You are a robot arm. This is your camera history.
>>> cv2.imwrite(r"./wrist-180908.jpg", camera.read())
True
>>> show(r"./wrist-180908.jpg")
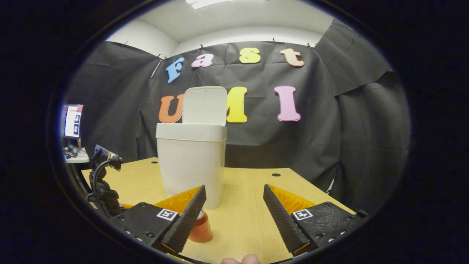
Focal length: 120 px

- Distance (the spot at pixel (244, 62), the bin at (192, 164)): 38.2 inches
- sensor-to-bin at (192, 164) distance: 10.8 inches
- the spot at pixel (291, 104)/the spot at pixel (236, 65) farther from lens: The spot at pixel (236, 65)
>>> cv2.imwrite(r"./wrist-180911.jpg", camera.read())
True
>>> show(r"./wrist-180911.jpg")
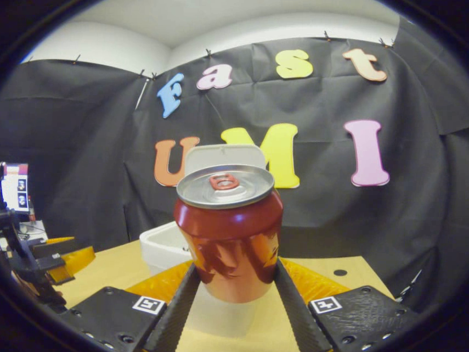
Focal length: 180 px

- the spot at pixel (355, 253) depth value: 21.4 inches
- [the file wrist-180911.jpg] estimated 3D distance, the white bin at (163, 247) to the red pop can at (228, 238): 7.1 inches
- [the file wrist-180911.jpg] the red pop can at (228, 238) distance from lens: 3.2 inches
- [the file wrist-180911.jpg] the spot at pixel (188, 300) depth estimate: 3.4 inches
